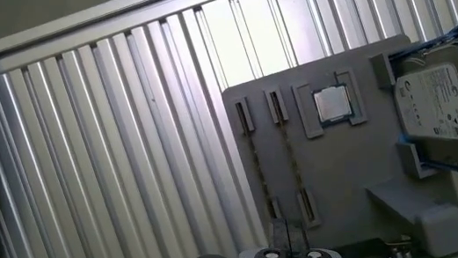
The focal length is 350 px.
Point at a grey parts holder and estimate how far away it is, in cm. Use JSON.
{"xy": [311, 166], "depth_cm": 36.3}
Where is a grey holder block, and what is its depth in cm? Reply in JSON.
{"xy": [411, 164], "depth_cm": 33.6}
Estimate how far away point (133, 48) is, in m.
0.37
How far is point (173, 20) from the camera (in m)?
0.37
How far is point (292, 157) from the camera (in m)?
0.36
